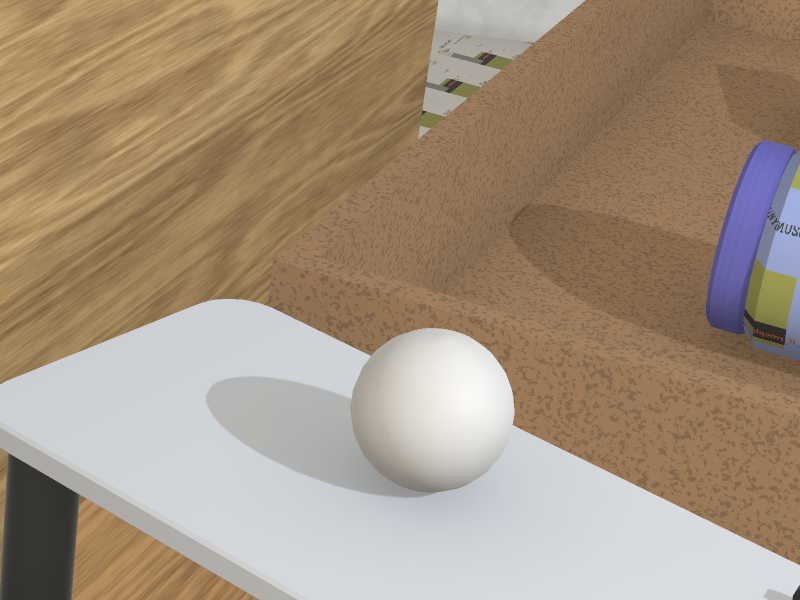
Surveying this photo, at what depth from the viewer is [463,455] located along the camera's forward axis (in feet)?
1.725

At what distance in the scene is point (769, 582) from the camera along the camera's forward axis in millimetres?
530

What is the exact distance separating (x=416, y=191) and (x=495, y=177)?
0.104 meters

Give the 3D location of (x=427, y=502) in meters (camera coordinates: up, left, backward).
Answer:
(-0.053, -0.007, -0.542)

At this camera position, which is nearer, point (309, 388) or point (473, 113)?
point (309, 388)

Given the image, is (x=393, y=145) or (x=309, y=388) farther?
(x=393, y=145)

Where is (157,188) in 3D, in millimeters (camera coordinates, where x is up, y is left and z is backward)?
(57, 124, -1061)

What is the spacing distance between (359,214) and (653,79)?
422mm

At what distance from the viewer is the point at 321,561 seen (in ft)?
1.676

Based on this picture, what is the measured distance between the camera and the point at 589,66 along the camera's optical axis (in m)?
0.940

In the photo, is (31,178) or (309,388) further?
(31,178)

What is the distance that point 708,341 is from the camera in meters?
0.808

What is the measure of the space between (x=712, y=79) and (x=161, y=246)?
0.993ft

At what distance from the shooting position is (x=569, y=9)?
3959 millimetres

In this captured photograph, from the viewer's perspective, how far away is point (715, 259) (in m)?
0.772

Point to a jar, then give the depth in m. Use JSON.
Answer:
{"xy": [761, 254], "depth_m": 0.764}

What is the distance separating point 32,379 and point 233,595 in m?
0.095

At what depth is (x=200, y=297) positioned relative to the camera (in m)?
1.157
